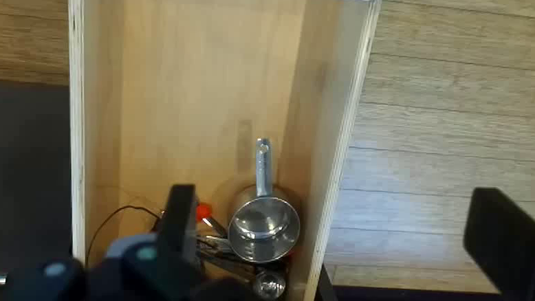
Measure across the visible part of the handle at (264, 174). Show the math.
Real size ~ 6.5 cm
Edge pixels: (264, 138), (264, 196)
Apparent size = 196 - 138 = 58 px
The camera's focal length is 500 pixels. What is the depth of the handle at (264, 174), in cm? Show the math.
Distance from the camera = focal length * real size / apparent size = 500 * 6.5 / 58 = 56.0 cm
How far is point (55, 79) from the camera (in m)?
1.343
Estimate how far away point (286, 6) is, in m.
0.520
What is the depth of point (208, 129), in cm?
57.2
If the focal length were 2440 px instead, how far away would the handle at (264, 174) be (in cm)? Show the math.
Distance from the camera = focal length * real size / apparent size = 2440 * 6.5 / 58 = 273.4 cm
